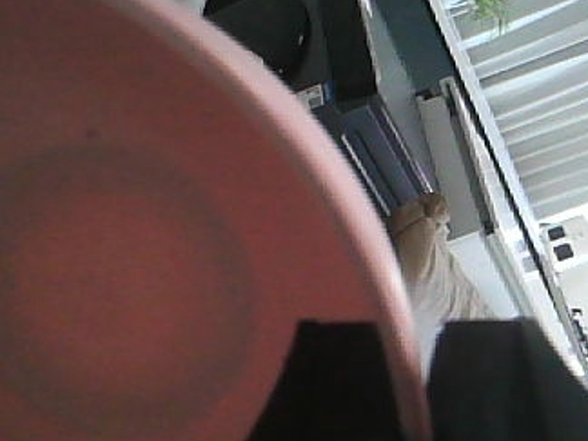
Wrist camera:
Prompt: Please estimate how far the pink plate at pixel (64, 278) lies from point (175, 254).
Response: 2.1cm

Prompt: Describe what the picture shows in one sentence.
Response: A reddish-pink round dish or bowl fills the left side of the view, with dark gripper fingers at its rim and a tilted, cluttered room with pale slatted blinds behind it.

Prompt: As seen in the photo, which lies farther from the camera: point (218, 173) or point (265, 78)?
Response: point (218, 173)

Prompt: Give me the range from the camera to point (175, 254).
Response: 15.5cm

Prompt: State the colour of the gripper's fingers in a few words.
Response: Black or very dark

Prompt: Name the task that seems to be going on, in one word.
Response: Holding

